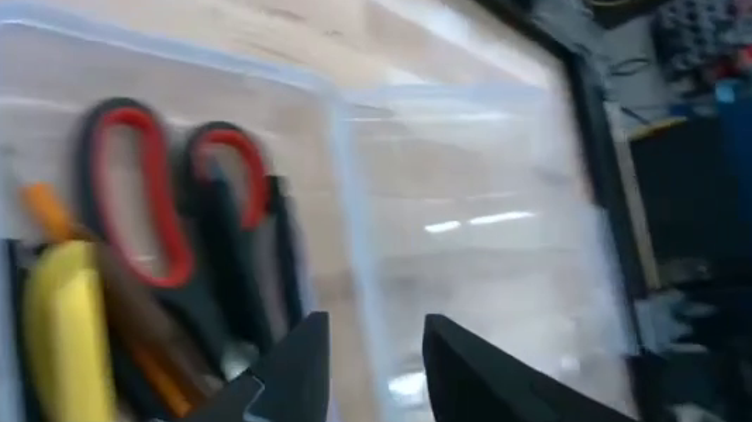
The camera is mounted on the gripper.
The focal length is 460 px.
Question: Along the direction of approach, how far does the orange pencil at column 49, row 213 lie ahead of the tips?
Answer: 4.0 centimeters

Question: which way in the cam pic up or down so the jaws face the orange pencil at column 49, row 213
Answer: Up

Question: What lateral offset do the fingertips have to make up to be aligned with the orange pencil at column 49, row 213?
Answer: 9.9 centimeters left

